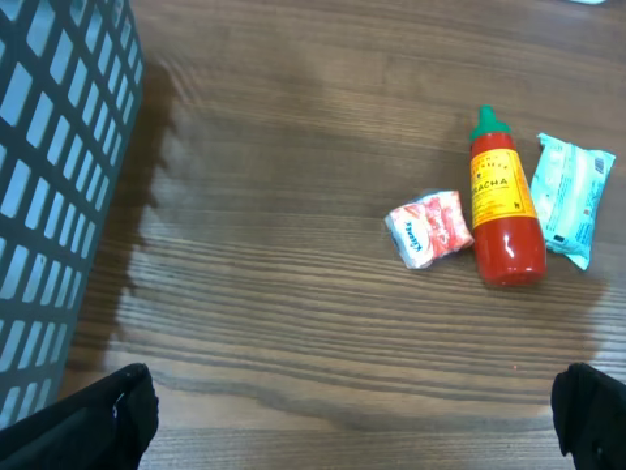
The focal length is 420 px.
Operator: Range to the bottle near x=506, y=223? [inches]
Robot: 14.4 in
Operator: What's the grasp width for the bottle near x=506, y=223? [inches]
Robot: 2.0 in
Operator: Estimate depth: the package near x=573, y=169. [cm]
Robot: 41.6 cm
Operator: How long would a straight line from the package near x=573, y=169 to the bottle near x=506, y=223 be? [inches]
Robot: 4.5 in
